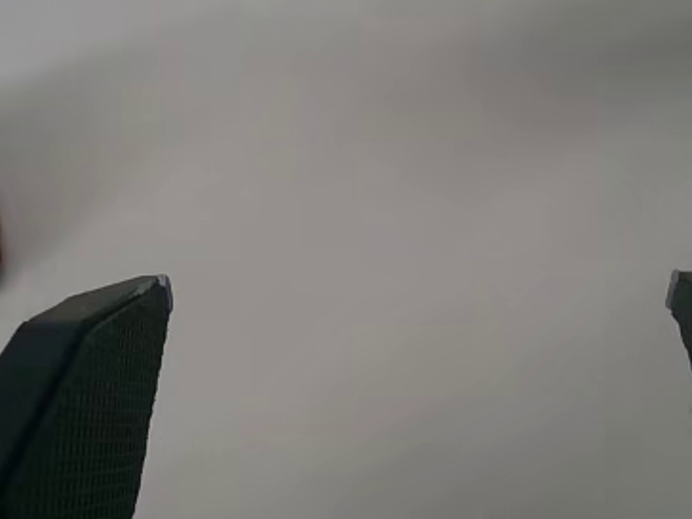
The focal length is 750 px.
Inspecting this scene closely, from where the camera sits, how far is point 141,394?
3.66 inches

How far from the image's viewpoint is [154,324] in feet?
0.327

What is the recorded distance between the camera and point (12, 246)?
0.722ft

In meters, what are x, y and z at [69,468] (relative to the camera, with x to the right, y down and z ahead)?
(-0.025, 0.019, 0.070)

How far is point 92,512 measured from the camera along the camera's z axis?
7.5 centimetres

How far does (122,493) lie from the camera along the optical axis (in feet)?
0.276

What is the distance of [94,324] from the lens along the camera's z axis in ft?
0.258

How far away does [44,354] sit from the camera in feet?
0.237

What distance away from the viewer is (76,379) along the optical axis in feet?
0.236

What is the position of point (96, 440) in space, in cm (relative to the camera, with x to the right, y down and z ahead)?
(-2.5, 1.8, 7.6)

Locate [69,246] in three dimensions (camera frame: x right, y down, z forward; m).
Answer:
(-0.080, -0.004, 0.219)

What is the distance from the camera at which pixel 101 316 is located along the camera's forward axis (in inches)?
3.21
